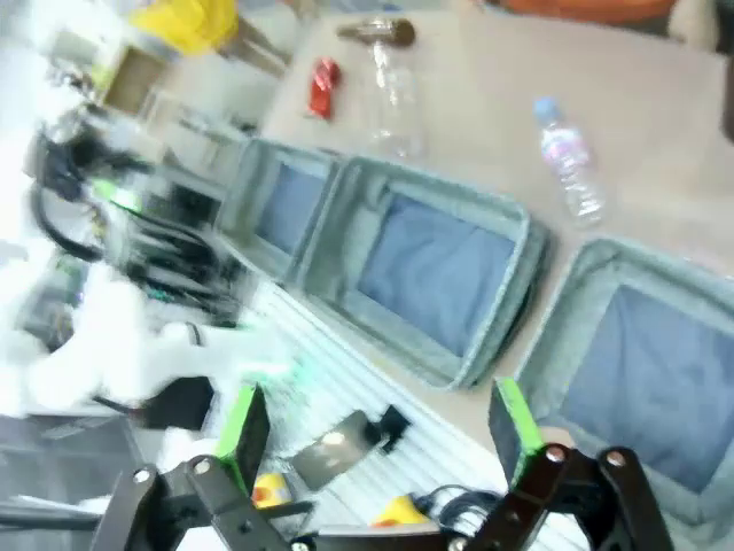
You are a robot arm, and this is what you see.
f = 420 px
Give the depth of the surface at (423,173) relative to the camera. 47.0 cm
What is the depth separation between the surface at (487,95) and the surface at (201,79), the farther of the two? 138.9 cm
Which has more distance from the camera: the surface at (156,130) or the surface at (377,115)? the surface at (156,130)
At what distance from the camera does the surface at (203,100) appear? 202.5 cm
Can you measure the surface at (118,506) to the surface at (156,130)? 216.7 cm
